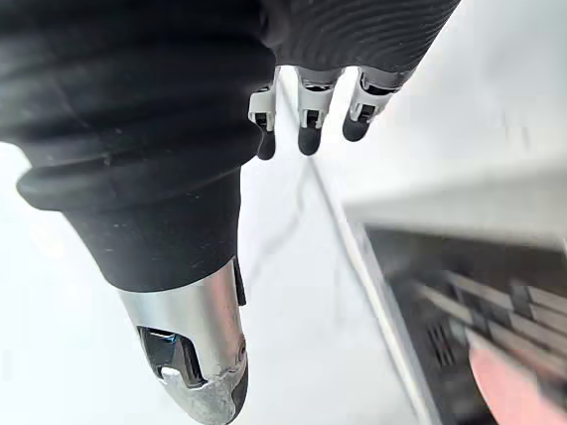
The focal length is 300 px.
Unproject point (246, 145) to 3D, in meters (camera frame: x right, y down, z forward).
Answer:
(-0.008, -0.014, 0.063)

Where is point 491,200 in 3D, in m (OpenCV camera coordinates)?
(0.124, -0.007, 0.183)

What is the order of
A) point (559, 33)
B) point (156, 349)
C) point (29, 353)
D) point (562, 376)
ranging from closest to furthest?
1. point (156, 349)
2. point (559, 33)
3. point (562, 376)
4. point (29, 353)

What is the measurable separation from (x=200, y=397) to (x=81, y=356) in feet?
1.58

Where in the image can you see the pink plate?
(527, 396)

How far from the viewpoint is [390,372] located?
499 mm

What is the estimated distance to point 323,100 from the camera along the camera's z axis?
14.5 centimetres

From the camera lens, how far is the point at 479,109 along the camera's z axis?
16.8 cm

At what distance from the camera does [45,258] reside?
1.404 ft

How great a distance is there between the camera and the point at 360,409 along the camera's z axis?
0.50m

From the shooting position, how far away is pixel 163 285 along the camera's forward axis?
6.5 cm

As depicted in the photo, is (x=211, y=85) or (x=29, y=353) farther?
(x=29, y=353)

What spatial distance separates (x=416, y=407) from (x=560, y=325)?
422mm

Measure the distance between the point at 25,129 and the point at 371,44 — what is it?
77mm

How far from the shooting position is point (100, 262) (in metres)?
0.06

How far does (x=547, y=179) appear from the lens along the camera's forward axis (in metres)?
0.15

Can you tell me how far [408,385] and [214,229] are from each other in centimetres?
56.6

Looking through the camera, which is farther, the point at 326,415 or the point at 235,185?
the point at 326,415
